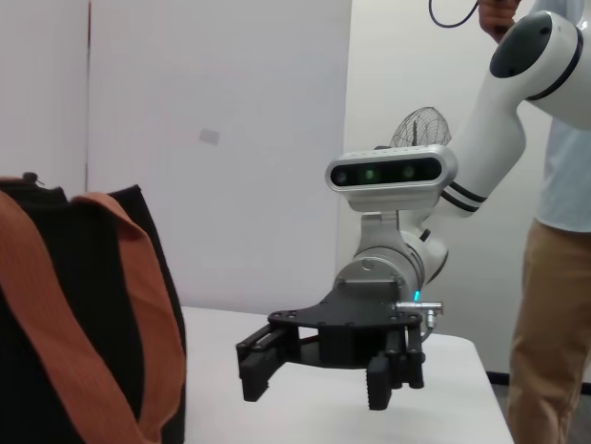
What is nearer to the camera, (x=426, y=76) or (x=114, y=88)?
(x=114, y=88)

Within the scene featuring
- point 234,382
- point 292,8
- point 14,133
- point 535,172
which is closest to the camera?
point 234,382

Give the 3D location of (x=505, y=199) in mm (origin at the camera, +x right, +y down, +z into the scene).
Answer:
(834, -91, 2335)

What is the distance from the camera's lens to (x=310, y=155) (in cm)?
83.2

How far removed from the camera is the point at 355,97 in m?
2.360

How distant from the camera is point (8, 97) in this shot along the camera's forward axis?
692 mm

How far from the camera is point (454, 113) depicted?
232.4cm

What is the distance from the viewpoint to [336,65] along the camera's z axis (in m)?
0.814

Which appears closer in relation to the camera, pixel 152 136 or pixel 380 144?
pixel 152 136

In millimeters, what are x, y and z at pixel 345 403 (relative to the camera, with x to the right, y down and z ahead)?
(49, 178, 574)

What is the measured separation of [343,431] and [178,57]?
57.1 centimetres

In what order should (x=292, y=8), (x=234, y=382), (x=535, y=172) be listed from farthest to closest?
(x=535, y=172) > (x=292, y=8) > (x=234, y=382)

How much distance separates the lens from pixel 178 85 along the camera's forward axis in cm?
84.5

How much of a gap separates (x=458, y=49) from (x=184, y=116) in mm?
1728

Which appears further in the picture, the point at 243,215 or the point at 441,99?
the point at 441,99

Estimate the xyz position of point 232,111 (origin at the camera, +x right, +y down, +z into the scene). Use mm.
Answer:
(-92, -160, 839)

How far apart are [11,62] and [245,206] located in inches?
13.82

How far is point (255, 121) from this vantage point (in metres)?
0.836

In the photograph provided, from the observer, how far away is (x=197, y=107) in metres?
0.846

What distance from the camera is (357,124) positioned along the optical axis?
2.375 metres

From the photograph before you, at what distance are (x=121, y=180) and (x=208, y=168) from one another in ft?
0.448

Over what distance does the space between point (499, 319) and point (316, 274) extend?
177.4 centimetres

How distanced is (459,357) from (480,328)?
180.9 centimetres
